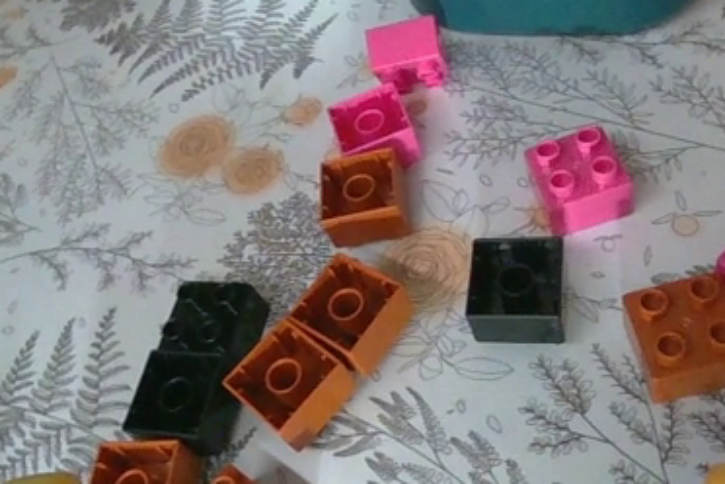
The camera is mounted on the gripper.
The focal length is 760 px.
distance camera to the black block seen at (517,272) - 262 mm
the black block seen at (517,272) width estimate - 31 mm
